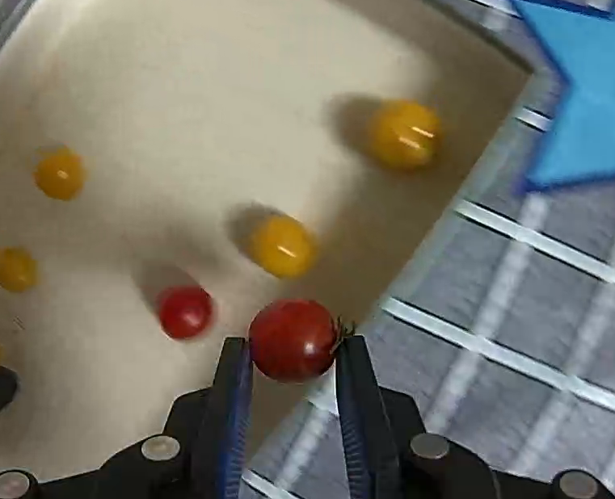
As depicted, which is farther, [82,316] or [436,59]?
[82,316]

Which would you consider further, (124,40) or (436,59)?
(124,40)

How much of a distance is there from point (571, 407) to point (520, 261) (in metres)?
0.060

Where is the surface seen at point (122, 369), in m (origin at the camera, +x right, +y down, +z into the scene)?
(-0.078, 0.051, 0.197)

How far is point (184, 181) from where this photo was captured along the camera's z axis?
0.645 ft

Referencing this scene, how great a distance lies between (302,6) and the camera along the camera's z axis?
0.193 meters

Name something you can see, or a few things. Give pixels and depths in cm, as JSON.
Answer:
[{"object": "red tomato", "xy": [294, 338], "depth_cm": 11.7}, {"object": "checked worktop", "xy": [507, 322], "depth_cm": 17.0}]

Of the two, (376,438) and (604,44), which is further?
(604,44)

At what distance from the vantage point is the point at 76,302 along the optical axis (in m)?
0.203

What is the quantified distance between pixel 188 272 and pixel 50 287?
73 mm

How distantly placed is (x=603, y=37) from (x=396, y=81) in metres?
0.093

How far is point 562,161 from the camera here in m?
0.169

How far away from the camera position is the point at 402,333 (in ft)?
0.584

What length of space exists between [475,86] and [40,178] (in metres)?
0.181

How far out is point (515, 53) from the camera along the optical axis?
0.141 metres

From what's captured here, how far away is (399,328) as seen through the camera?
178 mm

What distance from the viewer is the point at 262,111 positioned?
19.2 centimetres

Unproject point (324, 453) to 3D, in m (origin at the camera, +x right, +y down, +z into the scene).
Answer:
(0.007, 0.079, 0.180)
